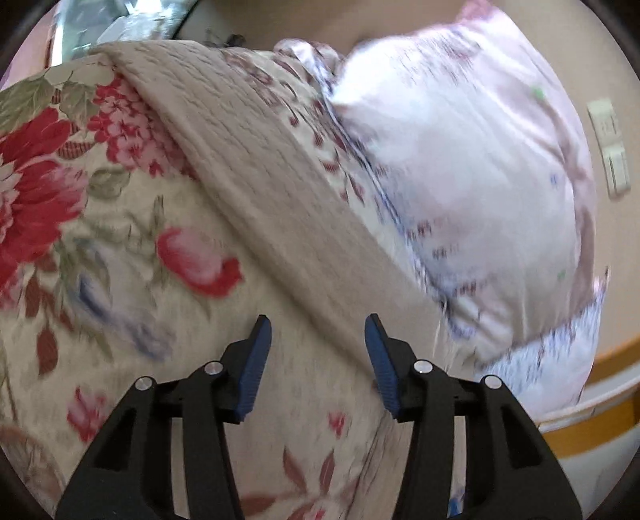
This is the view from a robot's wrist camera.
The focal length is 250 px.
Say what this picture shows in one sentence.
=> A black two-fingered gripper is held over a bed with a floral cover, a beige cable-patterned fabric band and a pale printed pillow.
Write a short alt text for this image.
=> Black gripper fingers above a floral bedspread and a pale pillow.
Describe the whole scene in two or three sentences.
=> A wide-angle view looks down at a bed covered in cream fabric with red and pink flowers, with a beige cable-patterned band running diagonally across it. A pale pillow with a faint print rests on the right, near a beige wall with white switches or sockets. Two black gripper fingers reach in from the bottom of the picture.
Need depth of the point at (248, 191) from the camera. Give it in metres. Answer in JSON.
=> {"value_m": 0.130}
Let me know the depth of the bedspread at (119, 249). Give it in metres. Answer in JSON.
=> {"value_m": 0.073}
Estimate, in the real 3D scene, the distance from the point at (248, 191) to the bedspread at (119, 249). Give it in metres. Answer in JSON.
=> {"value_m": 0.077}
